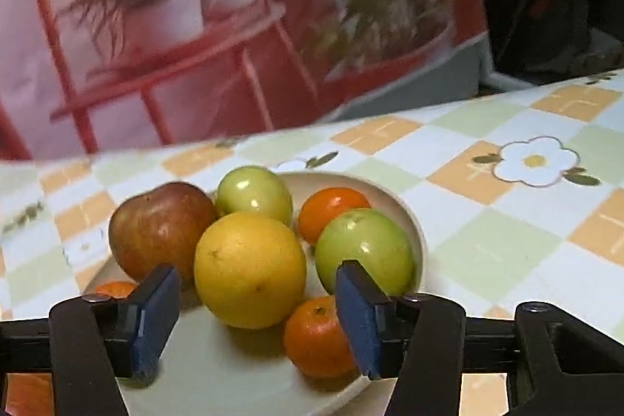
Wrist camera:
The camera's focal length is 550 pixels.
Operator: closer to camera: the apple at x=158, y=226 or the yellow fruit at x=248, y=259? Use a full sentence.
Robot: Between the apple at x=158, y=226 and the yellow fruit at x=248, y=259, the one more in the foreground is the yellow fruit.
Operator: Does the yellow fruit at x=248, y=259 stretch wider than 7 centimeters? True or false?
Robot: False.
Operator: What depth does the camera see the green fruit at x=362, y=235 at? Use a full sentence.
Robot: The green fruit at x=362, y=235 sits 24.0 centimeters from the camera.
